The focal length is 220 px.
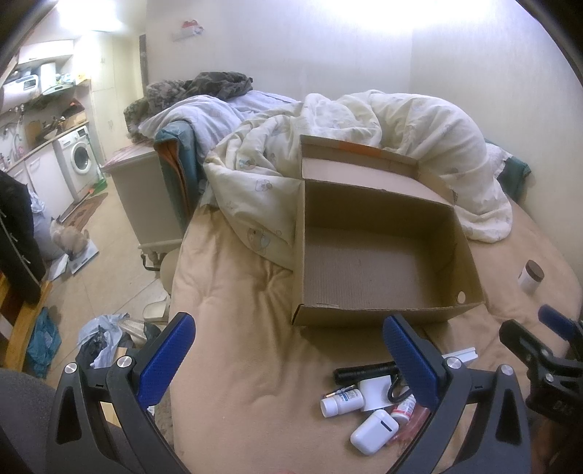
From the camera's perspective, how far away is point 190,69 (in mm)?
1134

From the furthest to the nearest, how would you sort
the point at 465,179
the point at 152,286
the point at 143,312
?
the point at 152,286 > the point at 143,312 > the point at 465,179

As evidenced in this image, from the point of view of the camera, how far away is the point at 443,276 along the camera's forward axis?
34.3 cm

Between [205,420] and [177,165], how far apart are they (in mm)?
521

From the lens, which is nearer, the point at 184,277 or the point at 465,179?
the point at 184,277

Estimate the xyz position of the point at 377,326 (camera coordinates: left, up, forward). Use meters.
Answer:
(-0.129, -0.115, 0.296)

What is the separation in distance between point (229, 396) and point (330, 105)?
750mm

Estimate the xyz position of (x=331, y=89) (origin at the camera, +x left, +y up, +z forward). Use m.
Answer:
(-0.328, 1.221, 1.396)

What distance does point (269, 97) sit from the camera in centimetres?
86.9

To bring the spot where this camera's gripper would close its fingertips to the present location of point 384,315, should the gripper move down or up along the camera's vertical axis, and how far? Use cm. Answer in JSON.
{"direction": "down", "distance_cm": 4.7}

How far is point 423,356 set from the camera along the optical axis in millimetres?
68

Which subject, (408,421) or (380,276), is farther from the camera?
(380,276)

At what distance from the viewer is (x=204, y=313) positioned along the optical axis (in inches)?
12.70

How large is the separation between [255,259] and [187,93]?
0.864m

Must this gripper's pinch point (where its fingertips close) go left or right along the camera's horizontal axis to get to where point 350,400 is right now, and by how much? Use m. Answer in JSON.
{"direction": "right", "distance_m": 0.072}

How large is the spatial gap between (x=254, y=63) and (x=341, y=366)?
1792mm

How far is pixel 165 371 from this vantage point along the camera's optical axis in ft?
0.231

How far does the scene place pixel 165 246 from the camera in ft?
3.107

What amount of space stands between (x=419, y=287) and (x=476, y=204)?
399mm

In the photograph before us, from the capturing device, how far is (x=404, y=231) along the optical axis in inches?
15.44

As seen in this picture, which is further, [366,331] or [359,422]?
[366,331]

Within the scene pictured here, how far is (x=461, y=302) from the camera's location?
28.6 cm

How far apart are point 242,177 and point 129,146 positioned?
82.8 centimetres

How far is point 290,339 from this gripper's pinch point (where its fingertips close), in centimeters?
18.9

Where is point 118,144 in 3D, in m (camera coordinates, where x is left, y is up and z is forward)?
(2.181, 1.324, 2.031)

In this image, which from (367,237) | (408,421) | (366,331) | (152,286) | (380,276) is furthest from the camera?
(152,286)

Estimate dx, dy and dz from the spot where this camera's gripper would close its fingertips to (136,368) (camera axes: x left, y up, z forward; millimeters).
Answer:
(55, -9, -72)
